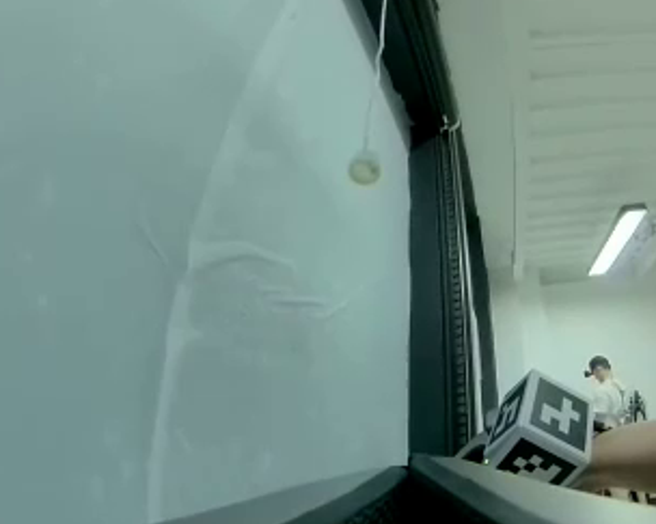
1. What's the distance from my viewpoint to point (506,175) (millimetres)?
2027 millimetres
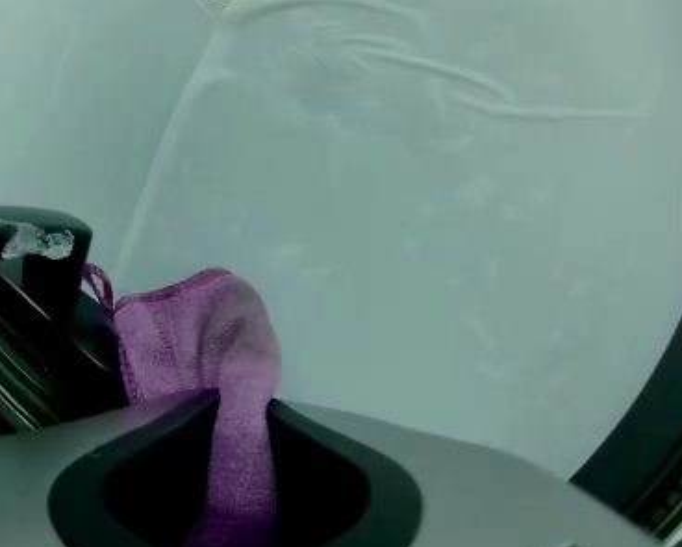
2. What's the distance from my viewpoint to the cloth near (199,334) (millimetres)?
102 millimetres
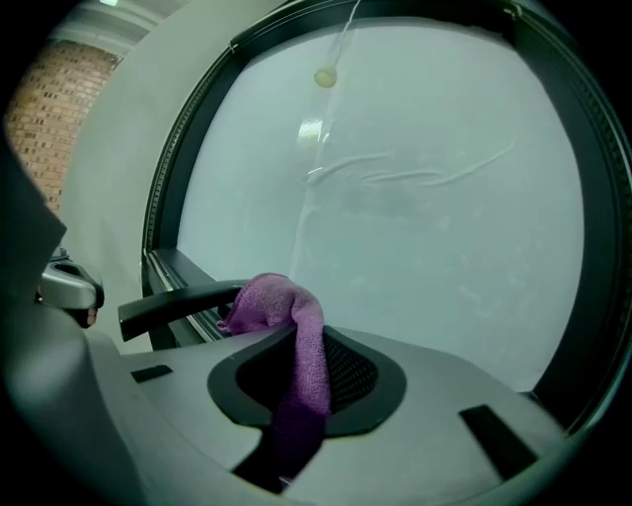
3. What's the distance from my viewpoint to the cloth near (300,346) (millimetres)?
93 millimetres
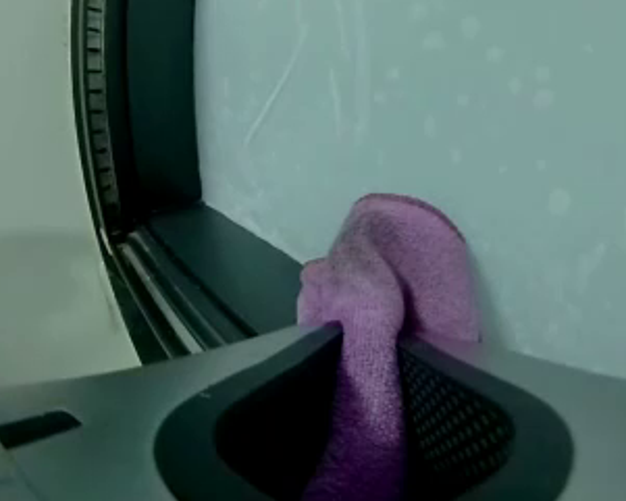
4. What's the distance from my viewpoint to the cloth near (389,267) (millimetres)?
113 millimetres
